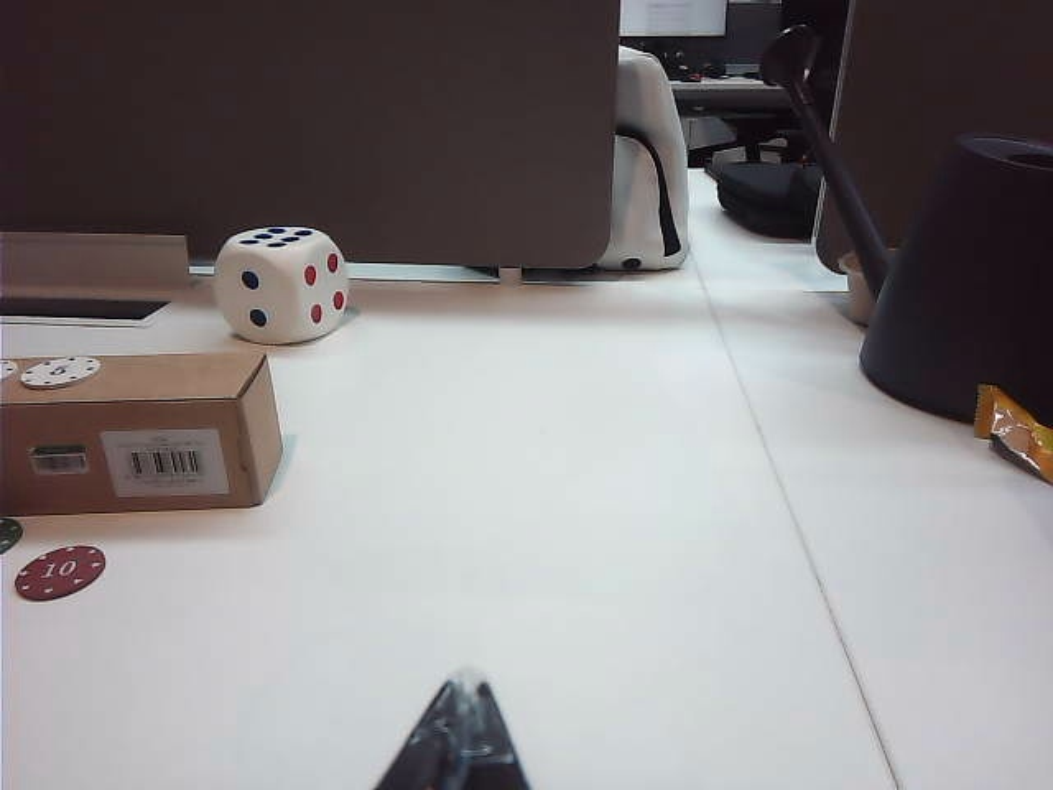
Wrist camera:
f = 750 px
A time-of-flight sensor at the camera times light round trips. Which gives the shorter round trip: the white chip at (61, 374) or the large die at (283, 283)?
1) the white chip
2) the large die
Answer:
1
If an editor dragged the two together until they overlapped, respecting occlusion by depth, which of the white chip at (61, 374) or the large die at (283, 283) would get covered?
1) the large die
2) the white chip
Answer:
1
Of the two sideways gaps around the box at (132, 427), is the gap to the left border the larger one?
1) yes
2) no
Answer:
2
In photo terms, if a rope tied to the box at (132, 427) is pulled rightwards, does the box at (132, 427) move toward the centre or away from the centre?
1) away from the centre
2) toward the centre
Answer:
2
